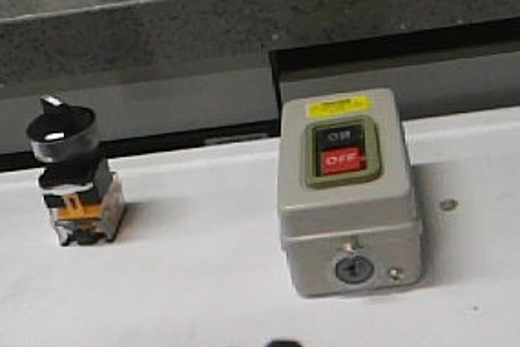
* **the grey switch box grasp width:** 0.06 meters
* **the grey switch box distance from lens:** 0.37 meters
